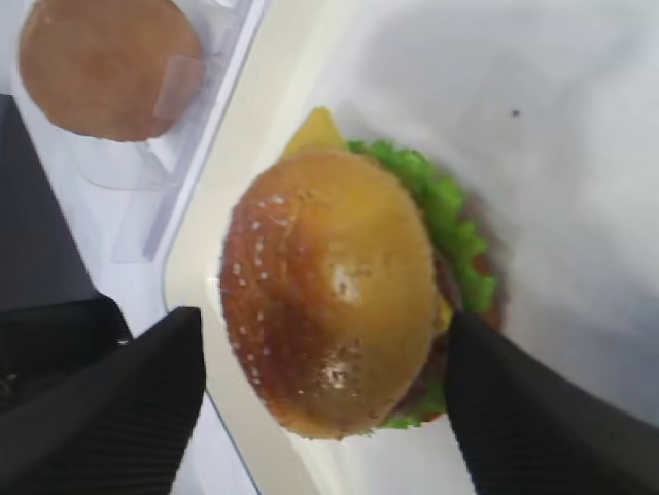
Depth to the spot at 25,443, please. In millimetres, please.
62 mm
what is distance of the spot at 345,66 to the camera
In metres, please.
0.231 m
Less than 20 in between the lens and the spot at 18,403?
yes
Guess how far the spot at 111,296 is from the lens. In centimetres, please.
43.7 cm
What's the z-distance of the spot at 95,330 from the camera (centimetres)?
43.9 cm
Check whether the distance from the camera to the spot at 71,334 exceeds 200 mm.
yes
